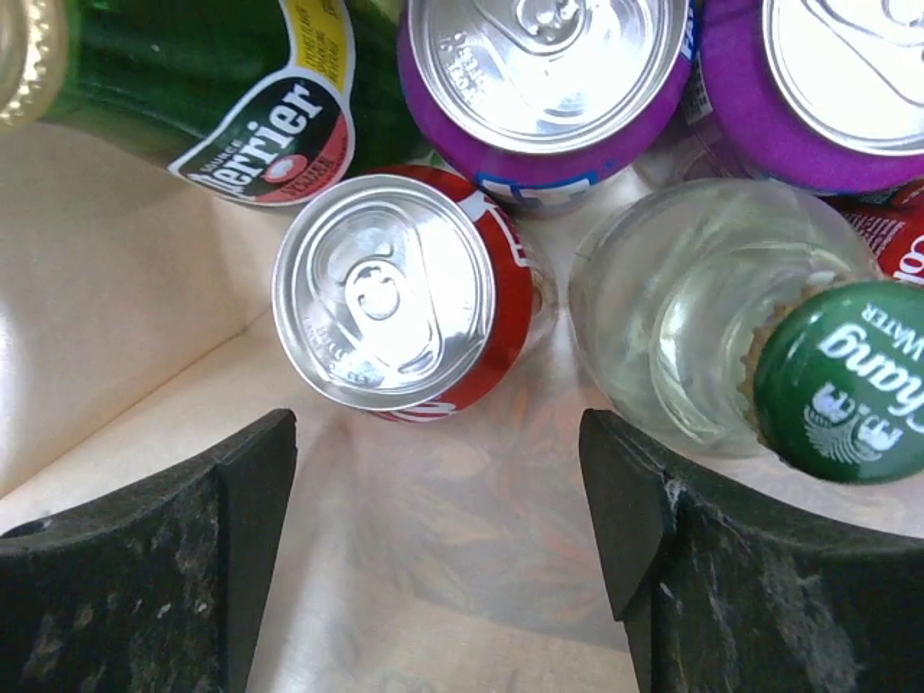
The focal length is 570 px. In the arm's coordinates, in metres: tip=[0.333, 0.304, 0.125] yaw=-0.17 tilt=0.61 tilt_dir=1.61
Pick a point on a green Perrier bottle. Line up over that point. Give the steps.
Green Perrier bottle: pixel (189, 88)
Spot straight below the gripper: (438, 418)
Gap right in the image ≈ -0.036 m
Gap up in the image ≈ 0.075 m
Image right, in the arm's axes = (cos(yaw), sin(yaw)) = (cos(-0.17), sin(-0.17)) = (0.986, -0.169)
Image up, in the arm's axes = (-sin(yaw), cos(yaw)) = (0.169, 0.986)
Move = gap right × image right + gap up × image up = -0.036 × (0.986, -0.169) + 0.075 × (0.169, 0.986) = (-0.023, 0.080) m
New position = tip + move = (0.333, 0.304) + (-0.023, 0.080) = (0.310, 0.384) m
Distance to move = √((-0.023)² + 0.080²) = 0.083 m
Lined up already (within 0.02 m)? 0.083 ≥ 0.02, so no
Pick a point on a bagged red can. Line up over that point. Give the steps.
Bagged red can: pixel (390, 298)
Spot straight below the gripper: (438, 418)
Gap right in the image ≈ -0.008 m
Gap up in the image ≈ 0.034 m
Image right, in the arm's axes = (cos(yaw), sin(yaw)) = (cos(-0.17), sin(-0.17)) = (0.986, -0.169)
Image up, in the arm's axes = (-sin(yaw), cos(yaw)) = (0.169, 0.986)
Move = gap right × image right + gap up × image up = -0.008 × (0.986, -0.169) + 0.034 × (0.169, 0.986) = (-0.002, 0.035) m
New position = tip + move = (0.333, 0.304) + (-0.002, 0.035) = (0.331, 0.339) m
Distance to move = √((-0.002)² + 0.035²) = 0.035 m
Lined up already (within 0.02 m)? 0.035 ≥ 0.02, so no
